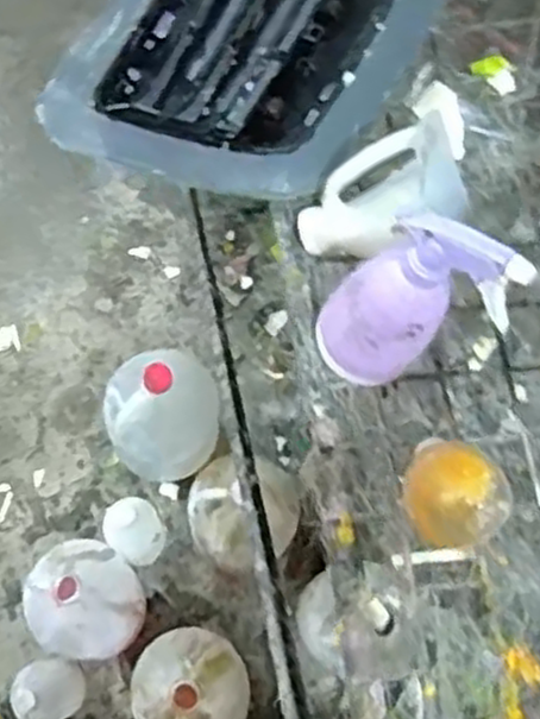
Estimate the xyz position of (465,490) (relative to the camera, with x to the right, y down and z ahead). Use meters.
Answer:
(0.146, 0.097, 0.697)

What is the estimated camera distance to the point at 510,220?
31.67 inches

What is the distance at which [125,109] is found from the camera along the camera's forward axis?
2.476ft

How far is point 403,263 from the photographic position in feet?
2.050

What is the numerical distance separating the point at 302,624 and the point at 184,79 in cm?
80.6

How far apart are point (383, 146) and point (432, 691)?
1.344 feet

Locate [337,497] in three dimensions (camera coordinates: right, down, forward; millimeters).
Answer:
(50, 105, 703)

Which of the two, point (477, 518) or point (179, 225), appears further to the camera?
point (179, 225)

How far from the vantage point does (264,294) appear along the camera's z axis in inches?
60.28

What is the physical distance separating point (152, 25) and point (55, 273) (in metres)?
0.813

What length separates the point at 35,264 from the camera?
152.1 cm

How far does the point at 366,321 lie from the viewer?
66.1 cm

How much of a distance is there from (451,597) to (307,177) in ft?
1.172

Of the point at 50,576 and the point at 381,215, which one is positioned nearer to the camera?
the point at 381,215

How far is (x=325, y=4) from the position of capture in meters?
0.794

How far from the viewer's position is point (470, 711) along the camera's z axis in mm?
672

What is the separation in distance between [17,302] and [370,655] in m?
1.019

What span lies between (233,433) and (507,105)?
495 millimetres

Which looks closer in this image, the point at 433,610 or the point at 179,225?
the point at 433,610

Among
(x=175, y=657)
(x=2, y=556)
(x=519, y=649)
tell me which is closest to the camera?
(x=519, y=649)

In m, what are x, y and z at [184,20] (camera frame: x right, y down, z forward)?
(-0.076, -0.306, 0.775)

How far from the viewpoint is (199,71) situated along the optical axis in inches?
30.02

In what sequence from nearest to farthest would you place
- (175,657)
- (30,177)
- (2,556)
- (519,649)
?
(519,649) < (175,657) < (2,556) < (30,177)
